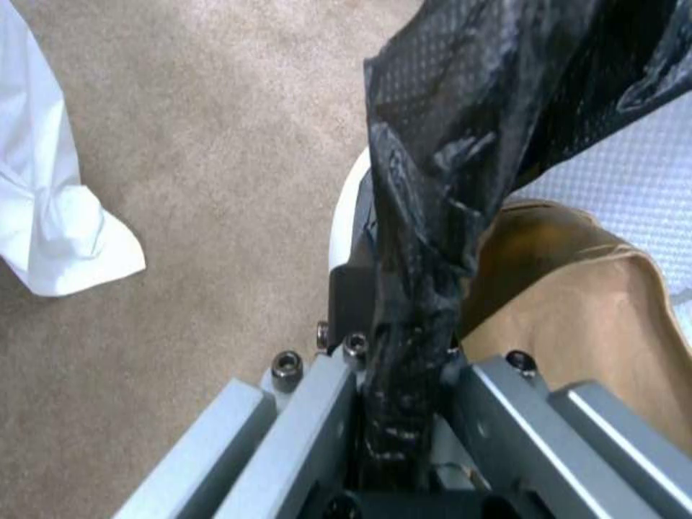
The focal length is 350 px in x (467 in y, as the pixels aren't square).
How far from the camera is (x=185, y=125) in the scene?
610 mm

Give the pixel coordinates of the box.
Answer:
(592,325)

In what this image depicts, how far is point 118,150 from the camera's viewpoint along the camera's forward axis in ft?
1.786

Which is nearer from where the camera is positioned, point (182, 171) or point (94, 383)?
point (94, 383)

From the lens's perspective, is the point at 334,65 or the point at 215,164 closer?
the point at 215,164

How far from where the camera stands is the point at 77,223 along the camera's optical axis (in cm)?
45.0

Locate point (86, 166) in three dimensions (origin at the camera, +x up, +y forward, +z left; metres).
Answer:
(0.100, 0.516, 0.377)

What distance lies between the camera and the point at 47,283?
1.397 ft

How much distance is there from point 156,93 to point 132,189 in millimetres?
163

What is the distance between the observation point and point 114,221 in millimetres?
486

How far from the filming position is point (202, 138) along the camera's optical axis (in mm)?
615

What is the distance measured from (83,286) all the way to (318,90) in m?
0.535

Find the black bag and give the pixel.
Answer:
(447,145)

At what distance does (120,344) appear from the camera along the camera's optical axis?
1.453 feet

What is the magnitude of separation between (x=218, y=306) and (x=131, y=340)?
0.112 m

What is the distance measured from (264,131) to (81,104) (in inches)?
11.38

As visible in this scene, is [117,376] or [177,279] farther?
[177,279]

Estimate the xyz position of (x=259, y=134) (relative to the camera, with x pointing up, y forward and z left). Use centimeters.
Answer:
(17.4, 66.8, 16.0)

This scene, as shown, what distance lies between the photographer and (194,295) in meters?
0.503
